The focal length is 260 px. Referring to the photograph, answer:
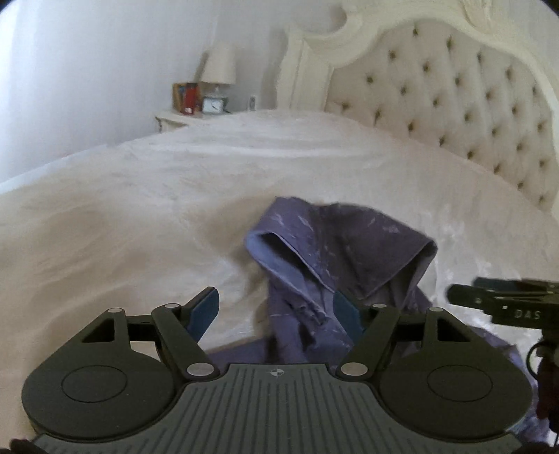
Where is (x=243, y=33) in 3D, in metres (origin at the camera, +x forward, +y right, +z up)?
(1.083, -0.175, 1.090)

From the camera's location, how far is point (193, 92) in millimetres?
1063

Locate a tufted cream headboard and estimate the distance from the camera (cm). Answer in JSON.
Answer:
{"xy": [454, 101], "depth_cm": 78.2}

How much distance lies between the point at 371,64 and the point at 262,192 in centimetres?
92.4

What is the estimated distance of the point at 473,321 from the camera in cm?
26.1

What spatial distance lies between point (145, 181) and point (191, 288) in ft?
0.799

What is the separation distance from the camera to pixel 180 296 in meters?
0.231

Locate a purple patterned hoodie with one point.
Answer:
(342, 251)

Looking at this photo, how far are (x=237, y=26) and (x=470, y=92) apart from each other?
119.9cm

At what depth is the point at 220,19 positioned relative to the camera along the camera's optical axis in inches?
41.92

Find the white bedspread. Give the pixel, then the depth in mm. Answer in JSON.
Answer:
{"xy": [174, 196], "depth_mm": 368}

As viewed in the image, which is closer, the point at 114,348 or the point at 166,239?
the point at 114,348

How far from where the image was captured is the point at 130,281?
0.228m

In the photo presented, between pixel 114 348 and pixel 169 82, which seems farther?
pixel 169 82

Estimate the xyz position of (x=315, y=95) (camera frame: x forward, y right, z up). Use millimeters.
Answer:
(1079, 182, 654)

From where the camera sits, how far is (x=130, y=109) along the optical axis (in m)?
0.966

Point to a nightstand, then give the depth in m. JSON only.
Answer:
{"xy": [178, 117], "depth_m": 1.081}

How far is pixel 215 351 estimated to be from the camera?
19.5cm

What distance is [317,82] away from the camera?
3.428 ft

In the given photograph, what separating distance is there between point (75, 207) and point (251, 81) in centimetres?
122.5

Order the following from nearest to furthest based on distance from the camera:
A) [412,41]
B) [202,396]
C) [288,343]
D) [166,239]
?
[202,396], [288,343], [166,239], [412,41]
